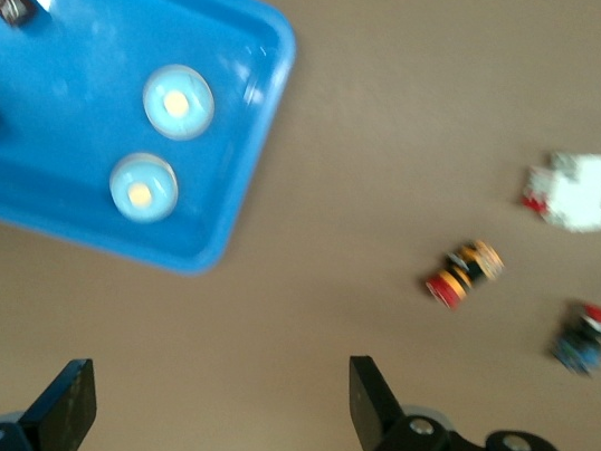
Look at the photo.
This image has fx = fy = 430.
sideways and up-down fingertip shift to the tray seen at (60, 80) (millimetres; positive means left and down) = (164, -150)
the tray seen at (60, 80) approach depth from the fingertips (millimetres) = 259
